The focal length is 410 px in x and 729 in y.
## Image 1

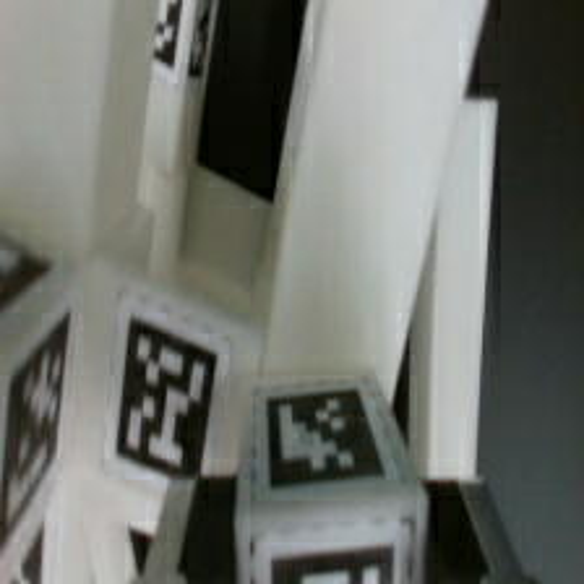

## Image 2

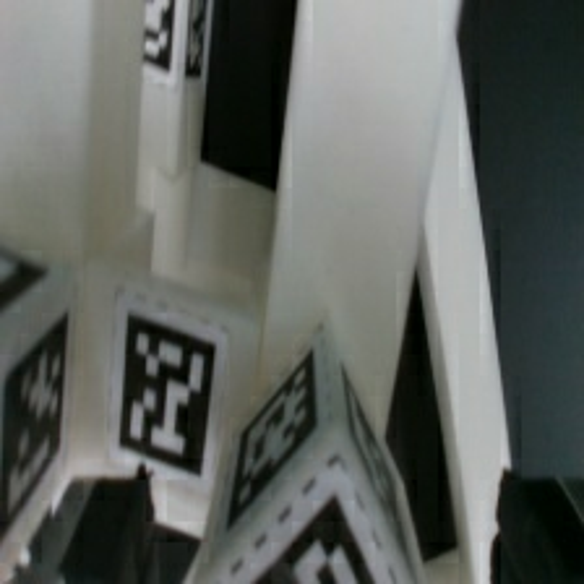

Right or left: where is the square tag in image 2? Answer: left
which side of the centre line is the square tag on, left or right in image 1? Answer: left
